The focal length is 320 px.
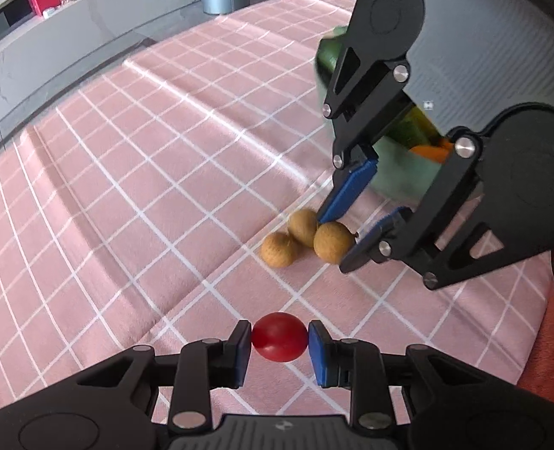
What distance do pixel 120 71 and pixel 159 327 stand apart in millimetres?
354

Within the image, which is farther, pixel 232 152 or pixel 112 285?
pixel 232 152

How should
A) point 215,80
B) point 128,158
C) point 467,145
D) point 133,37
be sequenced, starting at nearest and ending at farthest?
point 467,145 → point 128,158 → point 215,80 → point 133,37

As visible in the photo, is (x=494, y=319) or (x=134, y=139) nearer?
(x=494, y=319)

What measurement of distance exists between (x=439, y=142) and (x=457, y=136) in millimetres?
169

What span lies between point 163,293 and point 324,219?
0.124 meters

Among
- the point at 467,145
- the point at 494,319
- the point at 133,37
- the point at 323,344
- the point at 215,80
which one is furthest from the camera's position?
the point at 133,37

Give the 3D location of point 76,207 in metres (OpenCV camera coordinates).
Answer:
(-0.184, -0.020, 0.250)

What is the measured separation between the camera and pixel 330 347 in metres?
0.114

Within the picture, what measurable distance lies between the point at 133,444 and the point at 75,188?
0.289 m

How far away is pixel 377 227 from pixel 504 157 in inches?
2.83

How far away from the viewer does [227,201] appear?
0.255 m

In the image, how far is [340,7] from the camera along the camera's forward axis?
0.480m

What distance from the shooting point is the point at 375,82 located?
0.133 m

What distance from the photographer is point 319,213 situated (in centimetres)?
19.9

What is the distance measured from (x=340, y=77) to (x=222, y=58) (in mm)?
283

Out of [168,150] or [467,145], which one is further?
[168,150]

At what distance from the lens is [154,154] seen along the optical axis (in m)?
0.282

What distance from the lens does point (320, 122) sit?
0.303 metres

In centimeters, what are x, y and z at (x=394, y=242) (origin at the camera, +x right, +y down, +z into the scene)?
(5.1, 0.7, 13.1)

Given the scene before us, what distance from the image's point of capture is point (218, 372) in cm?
10.3

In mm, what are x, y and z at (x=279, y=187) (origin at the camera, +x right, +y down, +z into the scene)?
(2, -32, 263)

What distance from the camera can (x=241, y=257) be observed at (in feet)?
0.754
